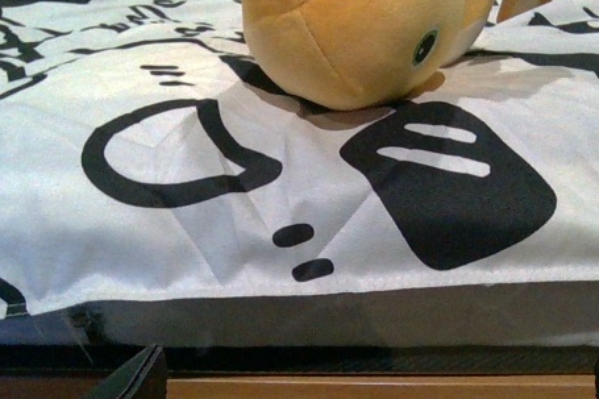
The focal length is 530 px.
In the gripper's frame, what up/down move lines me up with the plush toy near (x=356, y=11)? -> up: 48 mm
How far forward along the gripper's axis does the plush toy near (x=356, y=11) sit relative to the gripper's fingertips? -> 146 mm
